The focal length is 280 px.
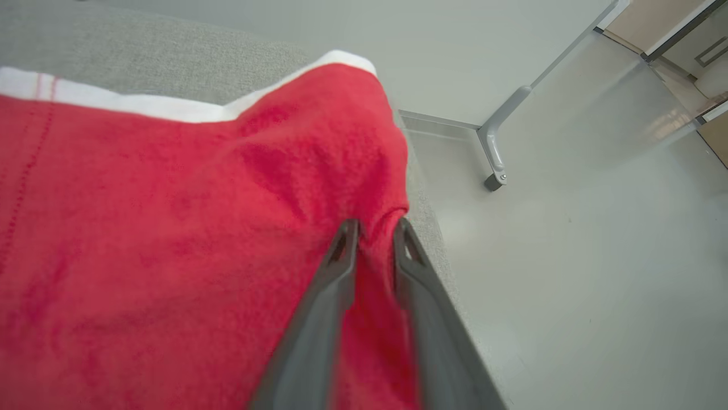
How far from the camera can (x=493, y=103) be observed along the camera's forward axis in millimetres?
783

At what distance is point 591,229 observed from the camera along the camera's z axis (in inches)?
37.80

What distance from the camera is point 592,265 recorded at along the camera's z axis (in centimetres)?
86.9

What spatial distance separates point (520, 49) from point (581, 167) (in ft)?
2.538

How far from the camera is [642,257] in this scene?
3.011 ft

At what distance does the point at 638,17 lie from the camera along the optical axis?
7.809 feet

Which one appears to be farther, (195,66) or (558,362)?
(558,362)

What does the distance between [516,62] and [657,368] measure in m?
0.918

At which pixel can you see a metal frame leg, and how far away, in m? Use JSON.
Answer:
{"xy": [495, 148], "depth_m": 0.844}

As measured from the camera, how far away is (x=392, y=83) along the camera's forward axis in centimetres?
67.8

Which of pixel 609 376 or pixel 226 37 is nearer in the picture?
pixel 226 37

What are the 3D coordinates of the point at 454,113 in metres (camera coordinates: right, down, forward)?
(0.263, -0.261, 0.801)

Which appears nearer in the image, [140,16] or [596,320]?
[140,16]

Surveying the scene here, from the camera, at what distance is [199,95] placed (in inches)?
7.59

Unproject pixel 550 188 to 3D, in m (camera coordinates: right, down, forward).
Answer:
(0.679, -0.057, 0.994)

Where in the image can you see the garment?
(170, 228)

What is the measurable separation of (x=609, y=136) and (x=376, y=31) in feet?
4.531

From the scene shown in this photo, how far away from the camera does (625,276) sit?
34.37 inches

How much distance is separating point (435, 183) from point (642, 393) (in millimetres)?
780
